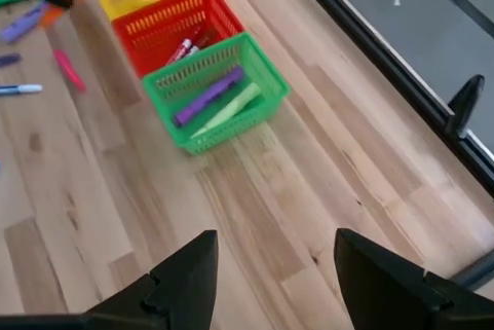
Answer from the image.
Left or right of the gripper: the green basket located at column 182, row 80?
left
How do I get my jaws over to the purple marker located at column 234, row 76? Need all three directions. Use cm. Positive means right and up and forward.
[-3.0, +3.4, +38.3]
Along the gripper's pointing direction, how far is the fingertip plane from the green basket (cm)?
36.2
